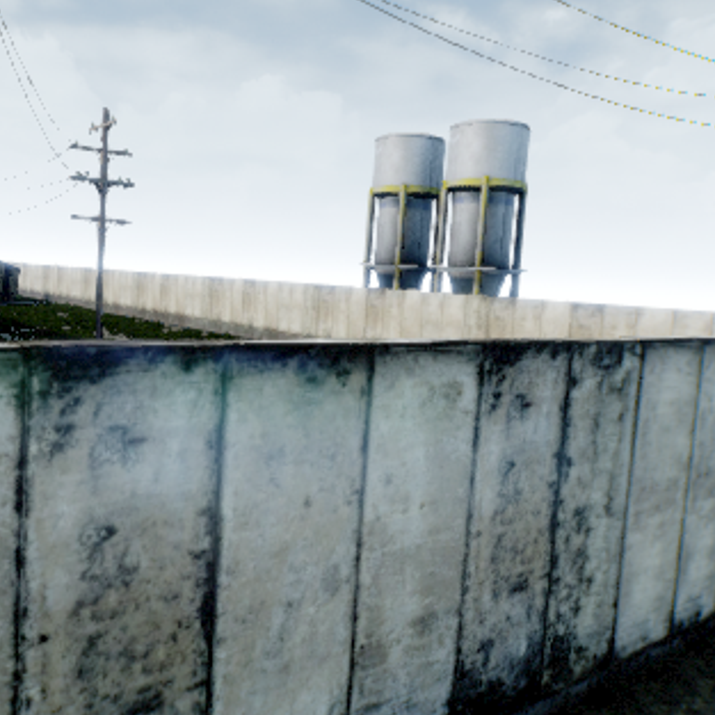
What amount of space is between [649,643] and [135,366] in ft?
23.3

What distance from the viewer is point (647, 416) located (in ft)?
26.3

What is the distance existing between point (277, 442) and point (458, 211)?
3721 centimetres

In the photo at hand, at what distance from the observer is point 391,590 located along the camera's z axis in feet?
18.7

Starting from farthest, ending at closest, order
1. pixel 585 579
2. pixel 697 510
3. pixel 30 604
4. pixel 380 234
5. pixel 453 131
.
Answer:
pixel 380 234 > pixel 453 131 > pixel 697 510 > pixel 585 579 > pixel 30 604

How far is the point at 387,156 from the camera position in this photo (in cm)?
4356

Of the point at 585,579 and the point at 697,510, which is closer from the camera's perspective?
the point at 585,579

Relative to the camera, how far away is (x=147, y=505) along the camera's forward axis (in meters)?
4.17

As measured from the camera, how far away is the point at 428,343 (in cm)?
564

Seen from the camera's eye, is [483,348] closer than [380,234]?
Yes

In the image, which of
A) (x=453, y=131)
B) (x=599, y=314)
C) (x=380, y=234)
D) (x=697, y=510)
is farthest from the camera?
(x=380, y=234)

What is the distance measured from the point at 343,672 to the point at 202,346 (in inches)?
109

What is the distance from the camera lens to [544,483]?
22.7 ft

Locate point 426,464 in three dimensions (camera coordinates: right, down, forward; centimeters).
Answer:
(49, 82, 580)

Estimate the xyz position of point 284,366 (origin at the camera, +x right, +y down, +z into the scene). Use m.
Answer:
(-0.50, 0.06, 4.73)

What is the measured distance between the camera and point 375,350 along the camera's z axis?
5.28m

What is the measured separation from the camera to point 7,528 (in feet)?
11.9

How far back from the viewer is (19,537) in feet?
12.0

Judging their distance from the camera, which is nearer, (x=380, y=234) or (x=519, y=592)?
(x=519, y=592)

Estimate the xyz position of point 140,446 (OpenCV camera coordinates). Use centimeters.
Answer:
(-126, 51, 409)

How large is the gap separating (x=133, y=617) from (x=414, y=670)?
269 cm

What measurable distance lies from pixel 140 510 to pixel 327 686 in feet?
7.18

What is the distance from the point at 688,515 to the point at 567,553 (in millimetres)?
2334
